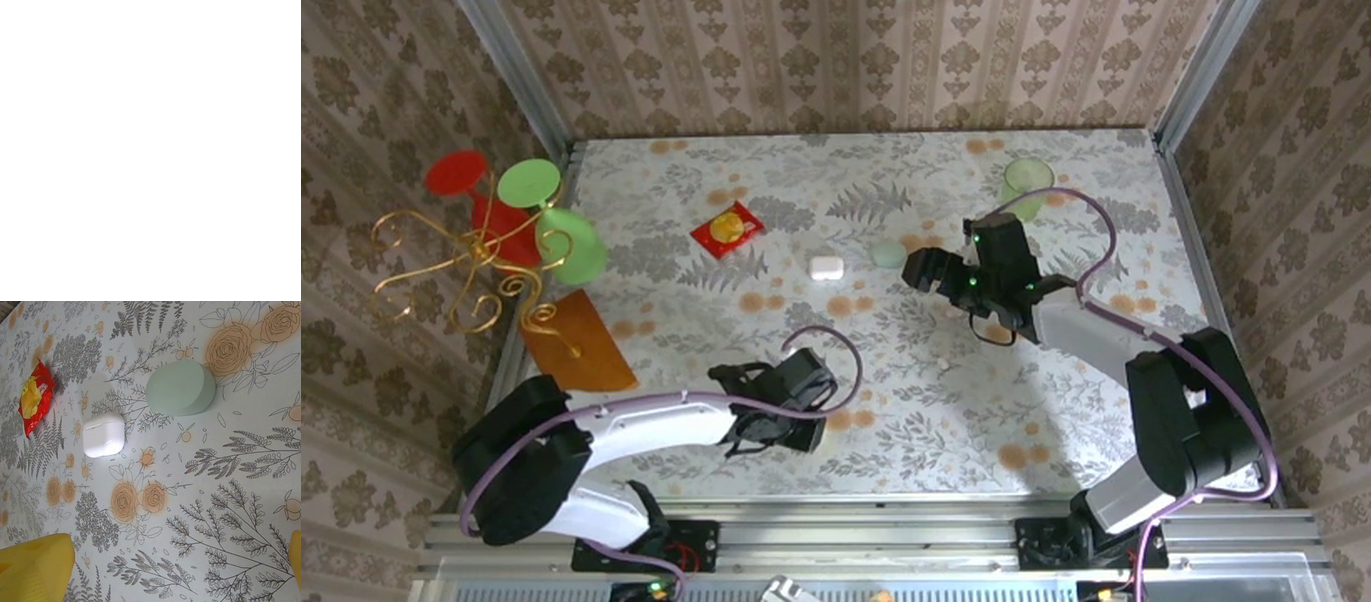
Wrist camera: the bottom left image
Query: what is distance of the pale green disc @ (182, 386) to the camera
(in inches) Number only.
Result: 7.5
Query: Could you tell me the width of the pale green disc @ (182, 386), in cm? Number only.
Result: 6.1
